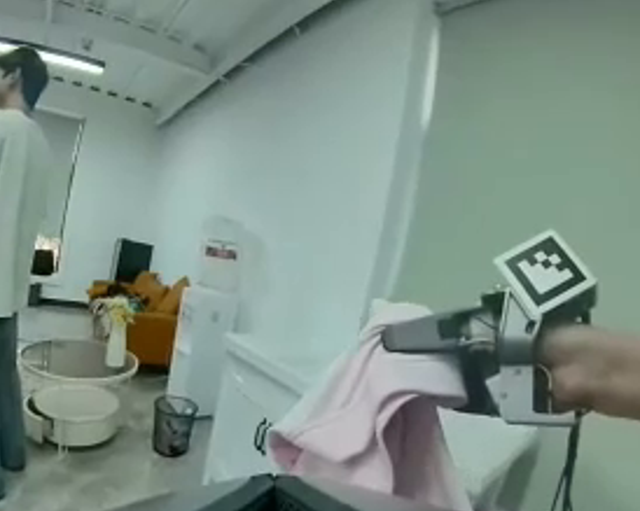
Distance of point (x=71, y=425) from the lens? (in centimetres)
131.0
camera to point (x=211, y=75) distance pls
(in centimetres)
320.1
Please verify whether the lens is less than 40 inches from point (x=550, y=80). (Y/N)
N
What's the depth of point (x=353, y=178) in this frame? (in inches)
68.9
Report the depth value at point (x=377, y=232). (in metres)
1.577
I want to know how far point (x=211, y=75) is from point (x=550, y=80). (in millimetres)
2920
